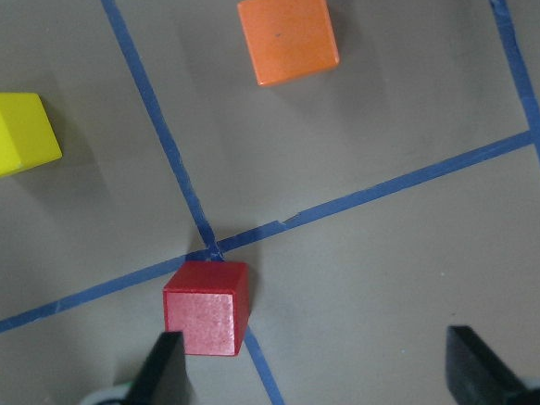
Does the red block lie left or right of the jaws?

Left.

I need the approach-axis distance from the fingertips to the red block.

Roughly 0.119 m.

